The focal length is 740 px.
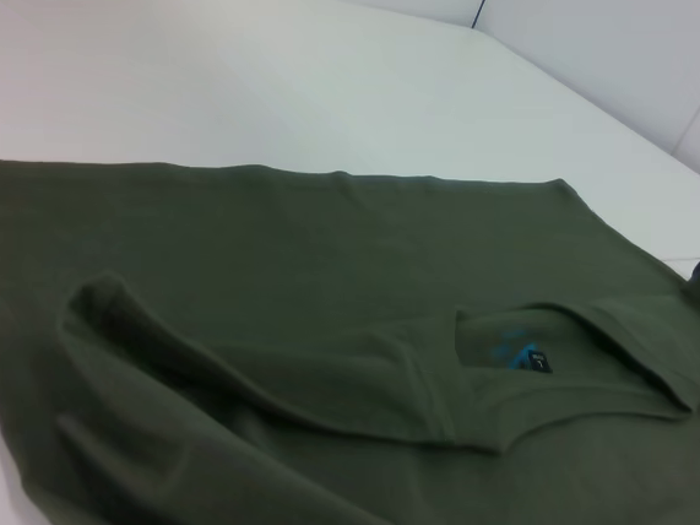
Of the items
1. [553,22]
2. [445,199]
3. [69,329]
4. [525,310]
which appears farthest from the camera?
[553,22]

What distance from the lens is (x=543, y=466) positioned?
353 millimetres

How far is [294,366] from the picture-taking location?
351 mm

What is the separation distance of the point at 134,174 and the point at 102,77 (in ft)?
0.475

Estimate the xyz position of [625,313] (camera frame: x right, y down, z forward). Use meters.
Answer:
(0.182, 0.034, 0.497)

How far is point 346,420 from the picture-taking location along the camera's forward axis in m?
0.333

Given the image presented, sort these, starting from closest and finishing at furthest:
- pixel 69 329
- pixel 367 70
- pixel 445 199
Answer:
pixel 69 329 → pixel 445 199 → pixel 367 70

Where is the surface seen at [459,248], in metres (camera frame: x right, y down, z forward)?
(0.076, -0.010, 0.520)

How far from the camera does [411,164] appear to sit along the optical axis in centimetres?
62.4

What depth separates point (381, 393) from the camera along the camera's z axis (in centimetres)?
35.7

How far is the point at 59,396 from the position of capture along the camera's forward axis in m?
0.292

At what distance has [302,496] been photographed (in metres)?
0.273

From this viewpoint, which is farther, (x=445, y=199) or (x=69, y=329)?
(x=445, y=199)

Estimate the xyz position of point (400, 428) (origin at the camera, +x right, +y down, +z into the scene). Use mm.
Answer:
(23, 76, 340)

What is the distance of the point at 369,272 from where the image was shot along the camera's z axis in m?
0.450

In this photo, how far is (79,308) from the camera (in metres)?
0.332

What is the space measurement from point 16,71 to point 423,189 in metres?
0.303

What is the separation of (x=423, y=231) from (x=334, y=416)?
0.220m

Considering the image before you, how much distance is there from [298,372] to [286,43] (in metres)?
0.525

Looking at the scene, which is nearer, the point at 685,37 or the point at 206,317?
the point at 206,317

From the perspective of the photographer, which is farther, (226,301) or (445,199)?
(445,199)

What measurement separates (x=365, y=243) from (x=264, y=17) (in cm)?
45.8

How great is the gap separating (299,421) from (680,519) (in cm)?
18.8
